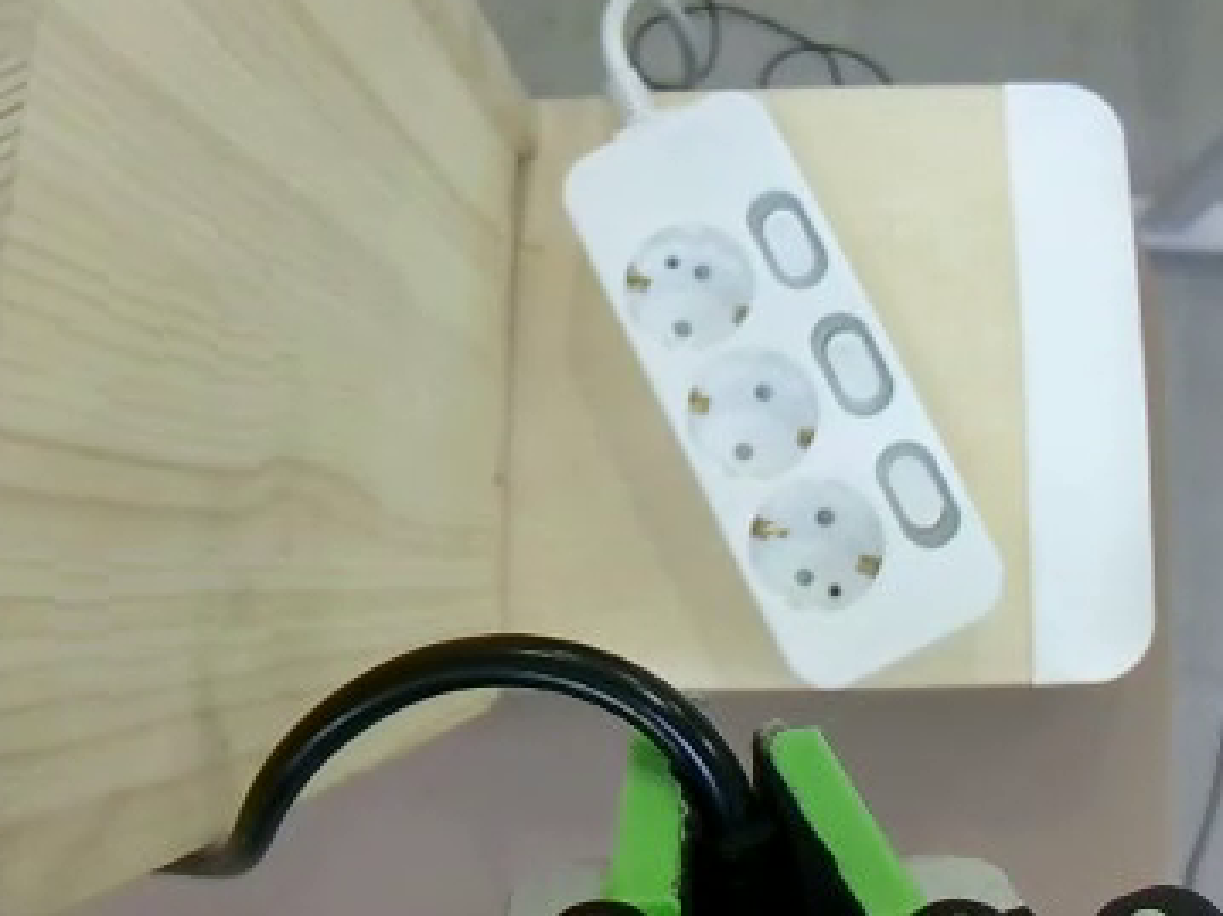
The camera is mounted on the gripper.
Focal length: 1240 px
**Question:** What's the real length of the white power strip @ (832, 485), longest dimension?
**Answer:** approximately 17.3 cm

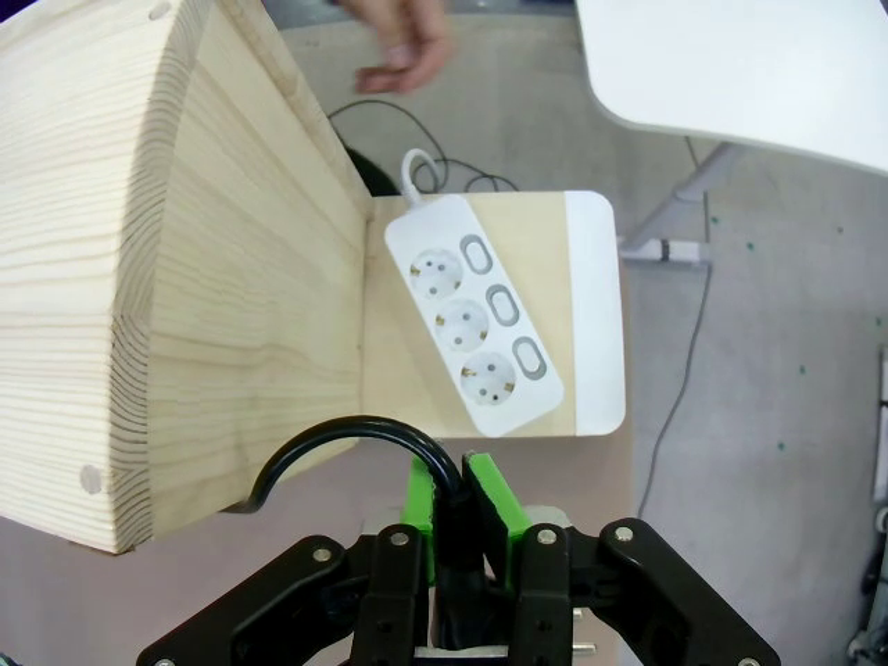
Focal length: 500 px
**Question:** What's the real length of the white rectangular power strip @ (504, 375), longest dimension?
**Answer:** approximately 17.3 cm

